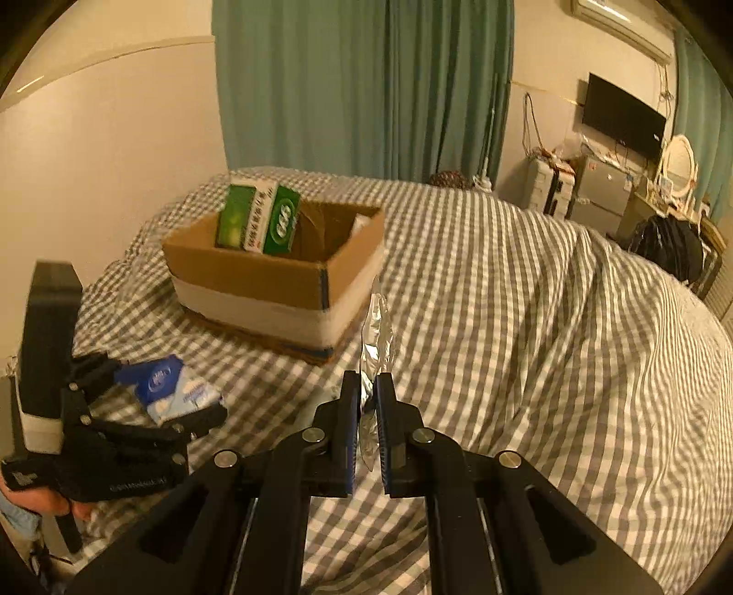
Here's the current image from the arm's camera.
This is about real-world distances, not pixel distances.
A straight line from the spot at (190, 453) to the spot at (158, 416) would be 0.077m long.
A straight line from the spot at (259, 252) to the spot at (569, 244) would be 0.519m long.
A straight line from the spot at (563, 253) to the spot at (500, 151) would be 1.795m long.
In camera coordinates, the spot at (563, 253) has a depth of 0.389m.
Ranking the spot at (243, 282) and the spot at (158, 416) by depth, the farther comes out as the spot at (243, 282).
Ranking the spot at (190, 453) and the spot at (569, 244) by depth, the farther comes out as the spot at (569, 244).
